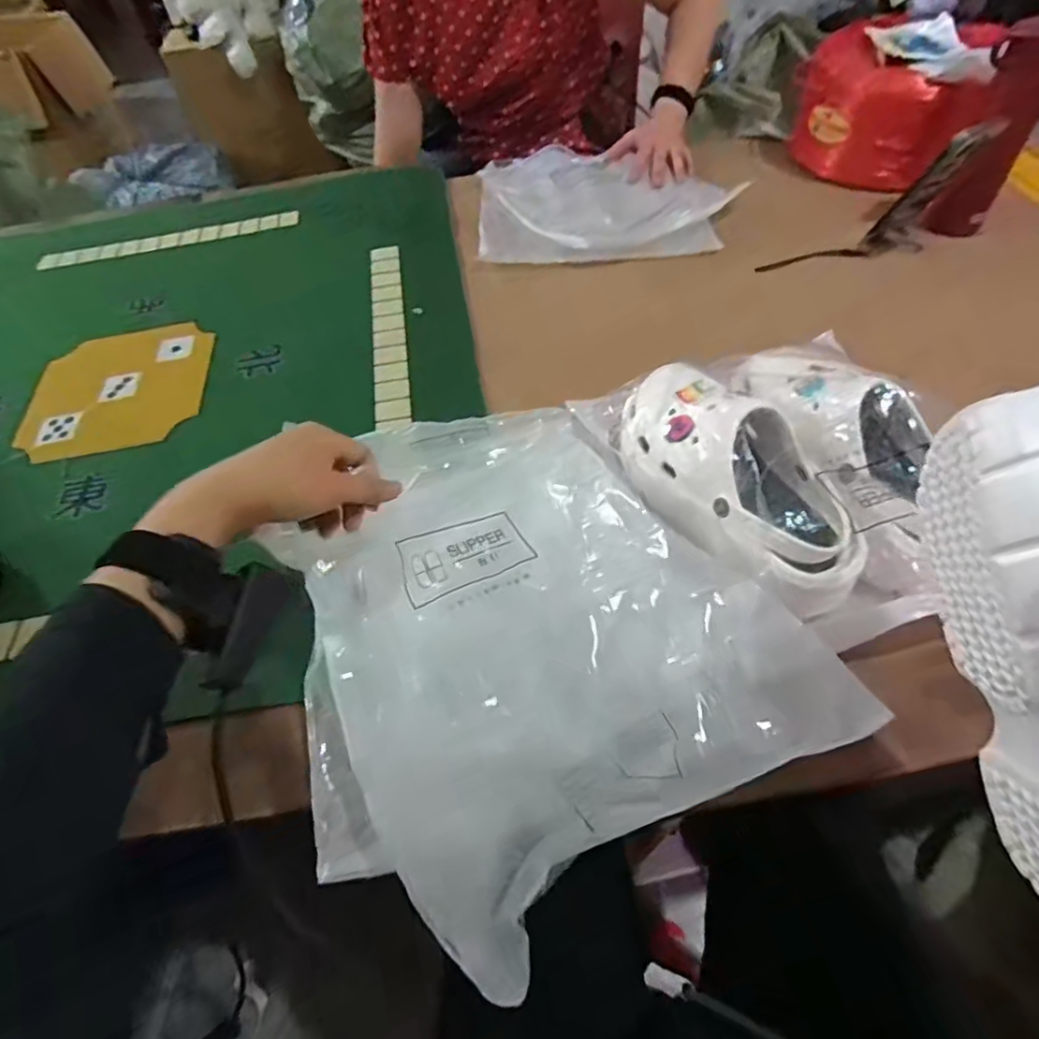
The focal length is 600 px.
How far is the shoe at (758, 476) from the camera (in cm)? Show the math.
Opposite edges: (626, 401), (864, 568)
Actual size across the view ~ 24.4 cm
Size in pixels = sqrt((864 - 626)**2 + (568 - 401)**2) = 291 px
Distance from the camera = focal length * actual size / size in pixels = 600 * 24.4 / 291 = 50.3 cm
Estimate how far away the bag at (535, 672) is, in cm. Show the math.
Opposite edges: (370, 433), (712, 800)
Actual size across the view ~ 36.8 cm
Size in pixels = sqrt((712 - 370)**2 + (800 - 433)**2) = 502 px
Distance from the camera = focal length * actual size / size in pixels = 600 * 36.8 / 502 = 44.0 cm
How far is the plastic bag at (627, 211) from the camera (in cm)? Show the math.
Opposite edges: (481, 187), (747, 187)
Actual size across the view ~ 38.9 cm
Size in pixels = 747 - 481 = 266 px
Distance from the camera = focal length * actual size / size in pixels = 600 * 38.9 / 266 = 87.7 cm
